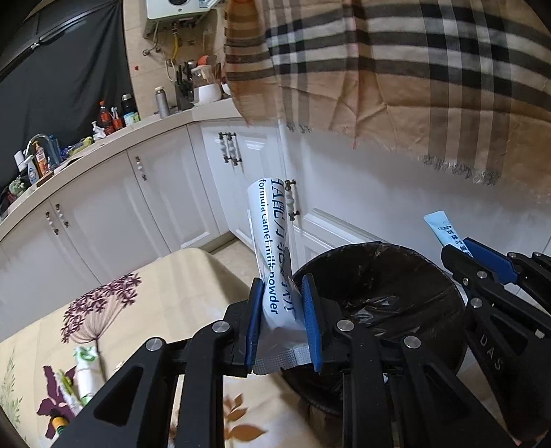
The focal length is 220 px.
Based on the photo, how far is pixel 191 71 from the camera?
3.122ft

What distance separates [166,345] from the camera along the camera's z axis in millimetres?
65

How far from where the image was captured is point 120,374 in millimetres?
46

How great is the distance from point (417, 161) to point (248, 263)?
955 millimetres

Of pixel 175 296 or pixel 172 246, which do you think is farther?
pixel 172 246

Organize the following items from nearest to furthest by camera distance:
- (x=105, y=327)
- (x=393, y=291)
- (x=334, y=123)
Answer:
(x=105, y=327), (x=334, y=123), (x=393, y=291)

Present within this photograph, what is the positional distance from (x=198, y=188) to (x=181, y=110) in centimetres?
57.3

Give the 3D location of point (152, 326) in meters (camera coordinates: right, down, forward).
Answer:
(-0.131, 0.107, 0.190)

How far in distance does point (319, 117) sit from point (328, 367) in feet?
1.112

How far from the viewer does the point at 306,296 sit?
104mm

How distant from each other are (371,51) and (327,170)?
270 mm

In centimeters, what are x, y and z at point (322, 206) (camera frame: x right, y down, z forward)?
(11.1, -4.2, 51.3)

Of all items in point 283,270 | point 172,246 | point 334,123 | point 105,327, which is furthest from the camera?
point 172,246

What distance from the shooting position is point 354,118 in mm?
262

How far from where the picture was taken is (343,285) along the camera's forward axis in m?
0.366

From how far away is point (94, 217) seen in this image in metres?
0.741

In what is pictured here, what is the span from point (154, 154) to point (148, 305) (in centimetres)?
83.3

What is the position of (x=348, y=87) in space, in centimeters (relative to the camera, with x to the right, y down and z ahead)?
(9.6, -18.4, 24.4)

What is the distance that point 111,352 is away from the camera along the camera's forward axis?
0.524 ft

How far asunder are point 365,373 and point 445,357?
0.271 m

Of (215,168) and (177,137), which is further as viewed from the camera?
(215,168)

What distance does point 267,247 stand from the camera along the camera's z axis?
11.4cm

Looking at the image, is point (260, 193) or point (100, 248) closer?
point (260, 193)
